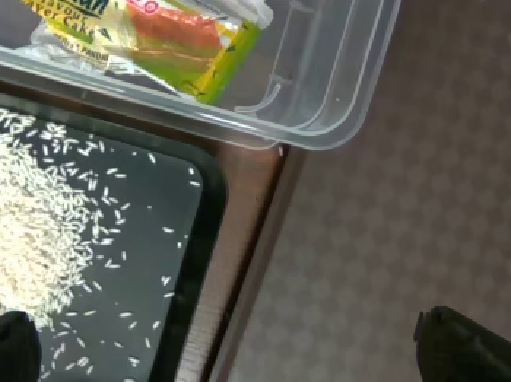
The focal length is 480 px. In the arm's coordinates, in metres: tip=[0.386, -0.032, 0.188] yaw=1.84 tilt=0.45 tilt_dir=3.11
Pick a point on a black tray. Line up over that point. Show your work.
Black tray: at (177, 203)
Where the gripper would land: (176, 214)
Error right in the image ≈ 0.001 m
Error up in the image ≈ 0.007 m
Image right, in the arm's axes = (cos(yaw), sin(yaw)) = (cos(1.84), sin(1.84)) = (-0.266, 0.964)
Image up, in the arm's axes = (-sin(yaw), cos(yaw)) = (-0.964, -0.266)
Move = error right × image right + error up × image up = 0.001 × (-0.266, 0.964) + 0.007 × (-0.964, -0.266) = (-0.007, -0.001) m
Goal = tip + move = (0.386, -0.032) + (-0.007, -0.001) = (0.379, -0.033) m
Length of the move = √((-0.007)² + (-0.001)²) = 0.007 m
Lined up already (within 0.02 m)? 0.007 < 0.02, so yes
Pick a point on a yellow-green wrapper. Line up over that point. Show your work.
Yellow-green wrapper: at (118, 13)
Where the gripper would land: (176, 214)
Error right in the image ≈ -0.032 m
Error up in the image ≈ 0.109 m
Image right, in the arm's axes = (cos(yaw), sin(yaw)) = (cos(1.84), sin(1.84)) = (-0.266, 0.964)
Image up, in the arm's axes = (-sin(yaw), cos(yaw)) = (-0.964, -0.266)
Move = error right × image right + error up × image up = -0.032 × (-0.266, 0.964) + 0.109 × (-0.964, -0.266) = (-0.097, -0.060) m
Goal = tip + move = (0.386, -0.032) + (-0.097, -0.060) = (0.289, -0.092) m
Length of the move = √((-0.097)² + (-0.060)²) = 0.114 m
Lined up already (within 0.02 m)? 0.114 ≥ 0.02, so no
